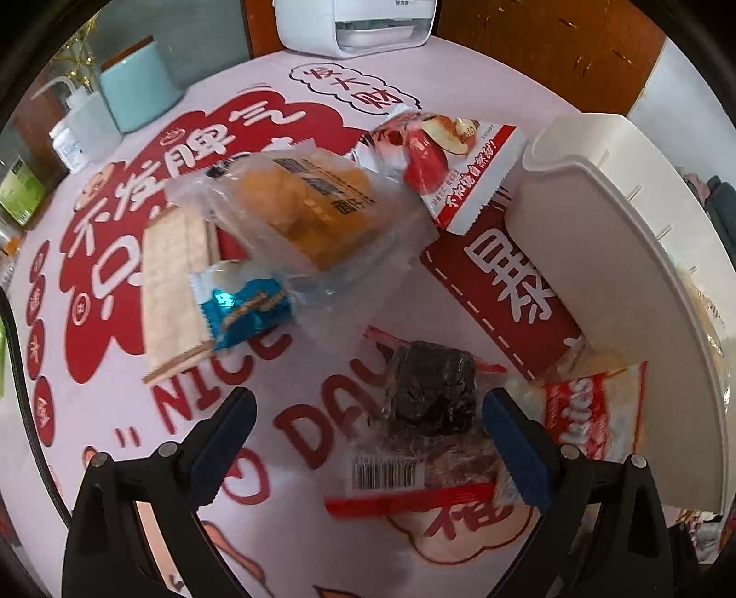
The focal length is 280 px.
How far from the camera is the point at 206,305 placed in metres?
0.128

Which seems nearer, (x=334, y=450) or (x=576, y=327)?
(x=334, y=450)

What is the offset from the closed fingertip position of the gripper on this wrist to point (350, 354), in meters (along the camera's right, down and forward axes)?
(-0.007, -0.013, 0.013)

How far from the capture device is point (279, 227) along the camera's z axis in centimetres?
10.7

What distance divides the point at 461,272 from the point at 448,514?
0.139 metres

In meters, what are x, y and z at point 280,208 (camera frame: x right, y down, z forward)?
(-0.036, -0.044, 0.110)

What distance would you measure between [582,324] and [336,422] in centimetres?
16.3

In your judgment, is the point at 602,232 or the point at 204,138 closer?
the point at 602,232

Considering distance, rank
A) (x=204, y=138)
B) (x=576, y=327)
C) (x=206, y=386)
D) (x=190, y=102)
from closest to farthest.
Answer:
(x=206, y=386)
(x=576, y=327)
(x=204, y=138)
(x=190, y=102)

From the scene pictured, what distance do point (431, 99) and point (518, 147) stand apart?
0.618 ft

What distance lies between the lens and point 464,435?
4.95 inches

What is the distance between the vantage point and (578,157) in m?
0.090

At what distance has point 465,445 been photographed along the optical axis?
0.127 meters

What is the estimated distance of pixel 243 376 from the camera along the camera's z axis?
136mm

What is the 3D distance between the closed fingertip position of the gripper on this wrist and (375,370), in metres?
0.013

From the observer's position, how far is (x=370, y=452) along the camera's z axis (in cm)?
12.6

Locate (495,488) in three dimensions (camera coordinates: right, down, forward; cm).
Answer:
(6.7, 9.2, 11.6)

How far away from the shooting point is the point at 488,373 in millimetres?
140

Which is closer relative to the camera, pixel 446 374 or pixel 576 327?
pixel 446 374

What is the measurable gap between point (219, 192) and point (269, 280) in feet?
0.163

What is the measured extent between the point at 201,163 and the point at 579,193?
28.5 cm

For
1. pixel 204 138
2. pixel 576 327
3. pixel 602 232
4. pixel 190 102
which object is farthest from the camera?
pixel 190 102

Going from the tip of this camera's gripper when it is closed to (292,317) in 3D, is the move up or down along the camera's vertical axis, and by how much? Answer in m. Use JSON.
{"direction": "up", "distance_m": 0.032}

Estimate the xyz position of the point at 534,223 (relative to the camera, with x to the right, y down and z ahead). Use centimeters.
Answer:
(10.3, -5.4, 14.4)

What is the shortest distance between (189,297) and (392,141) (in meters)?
0.144

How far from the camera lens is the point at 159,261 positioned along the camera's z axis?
0.145 meters

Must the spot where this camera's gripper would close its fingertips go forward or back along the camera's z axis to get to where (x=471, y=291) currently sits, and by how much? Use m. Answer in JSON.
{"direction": "forward", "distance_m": 0.030}
